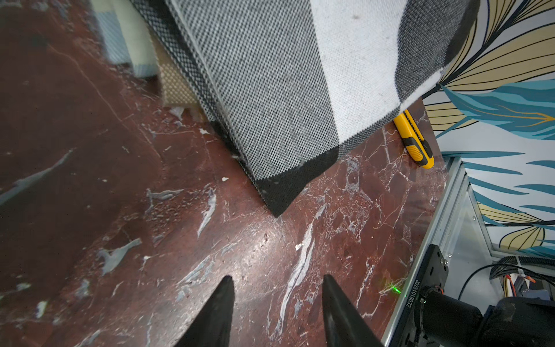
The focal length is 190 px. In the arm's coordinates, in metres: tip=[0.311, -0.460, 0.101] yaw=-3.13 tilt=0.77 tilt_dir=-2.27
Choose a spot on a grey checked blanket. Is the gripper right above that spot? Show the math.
Grey checked blanket: pixel (301, 74)
Where the gripper would land: (225, 244)
Offset right in the picture ≈ 0.031 m
Offset up in the picture ≈ 0.118 m
Picture right, in the arm's axes = (cos(yaw), sin(yaw)) = (cos(-3.13), sin(-3.13)) = (-1.000, -0.012)
Picture up, in the arm's axes = (-sin(yaw), cos(yaw)) = (0.012, -1.000)
Move = offset right × picture right + offset up × picture up = 0.031 × (-1.000, -0.012) + 0.118 × (0.012, -1.000) = (-0.030, -0.118) m
Target = tip + move = (0.311, -0.460) + (-0.030, -0.118) = (0.281, -0.578) m
Distance to move = √((-0.030)² + (-0.118)²) = 0.122 m
Lined up (within 0.02 m)? 0.122 ≥ 0.02, so no
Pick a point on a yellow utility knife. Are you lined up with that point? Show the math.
Yellow utility knife: pixel (417, 145)
Where the gripper would land: (225, 244)
Offset right in the picture ≈ 0.299 m
Offset up in the picture ≈ 0.109 m
Picture right, in the arm's axes = (cos(yaw), sin(yaw)) = (cos(-3.13), sin(-3.13)) = (-1.000, -0.012)
Picture up, in the arm's axes = (-sin(yaw), cos(yaw)) = (0.012, -1.000)
Move = offset right × picture right + offset up × picture up = 0.299 × (-1.000, -0.012) + 0.109 × (0.012, -1.000) = (-0.298, -0.113) m
Target = tip + move = (0.311, -0.460) + (-0.298, -0.113) = (0.013, -0.573) m
Distance to move = √((-0.298)² + (-0.113)²) = 0.319 m
Lined up (within 0.02 m)? 0.319 ≥ 0.02, so no
